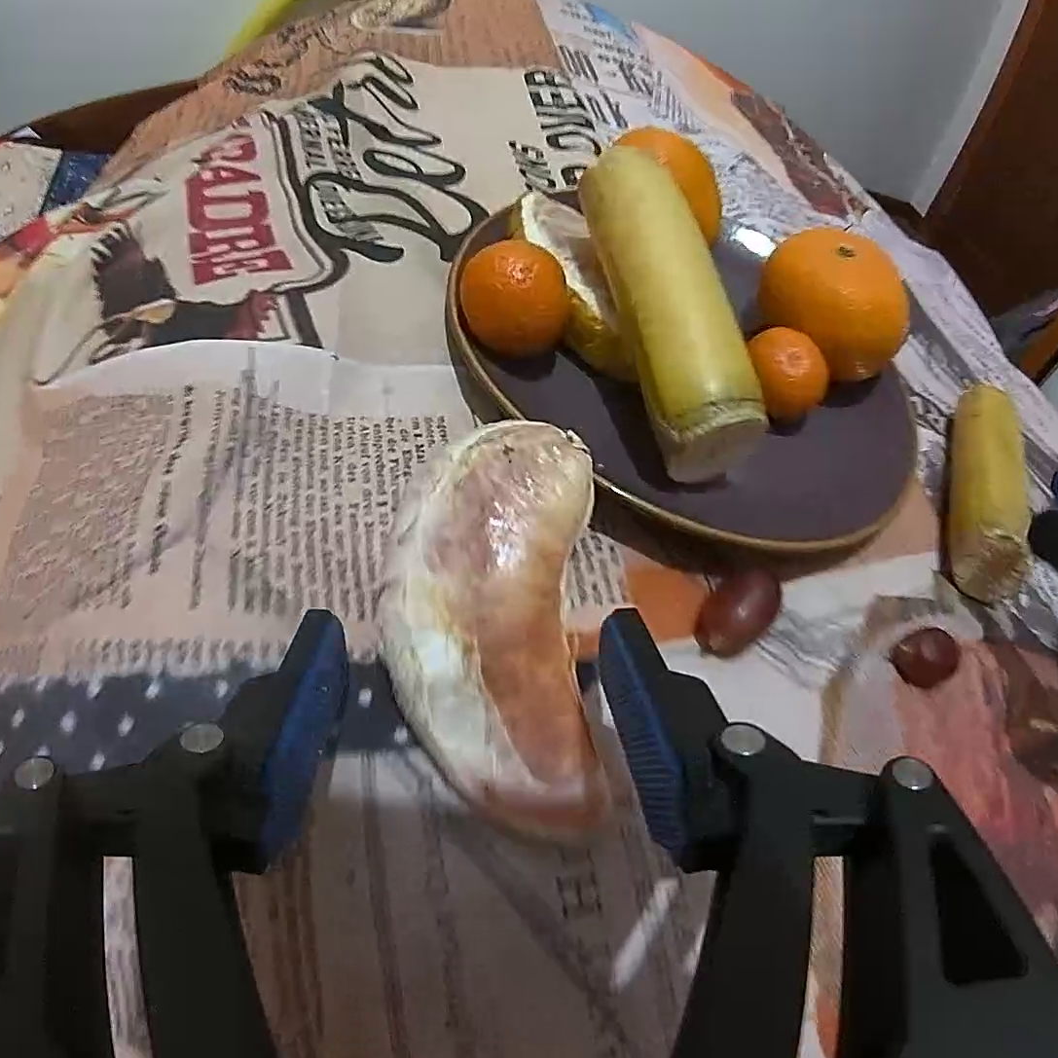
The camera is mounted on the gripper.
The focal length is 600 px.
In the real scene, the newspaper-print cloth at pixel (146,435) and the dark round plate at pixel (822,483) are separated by 22.1 cm, point to point.
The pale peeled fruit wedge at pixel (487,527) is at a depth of 13.3 cm.
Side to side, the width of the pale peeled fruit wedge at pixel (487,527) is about 4.0 cm.
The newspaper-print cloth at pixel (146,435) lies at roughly 15.5 cm from the camera.
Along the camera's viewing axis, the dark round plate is 18.8 cm out.
